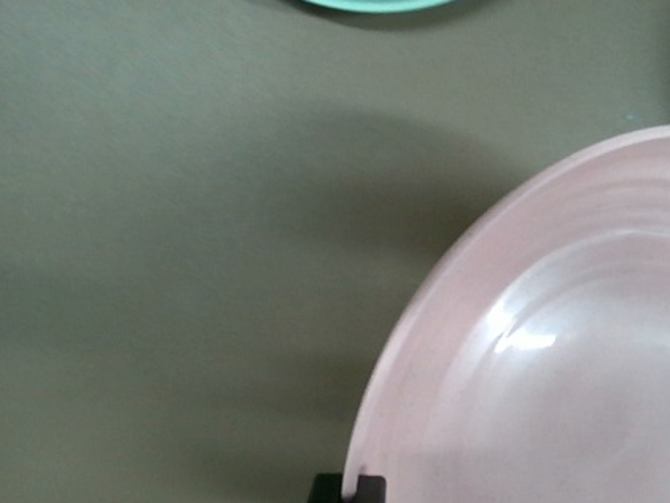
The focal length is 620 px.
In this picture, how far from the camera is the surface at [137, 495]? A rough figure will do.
Around 32 cm.
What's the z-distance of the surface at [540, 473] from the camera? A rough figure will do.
Around 18 cm.
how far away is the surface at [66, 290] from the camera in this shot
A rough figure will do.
Around 30 cm.
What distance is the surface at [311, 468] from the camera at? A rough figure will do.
Around 32 cm.
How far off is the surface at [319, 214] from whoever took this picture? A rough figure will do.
Around 30 cm.
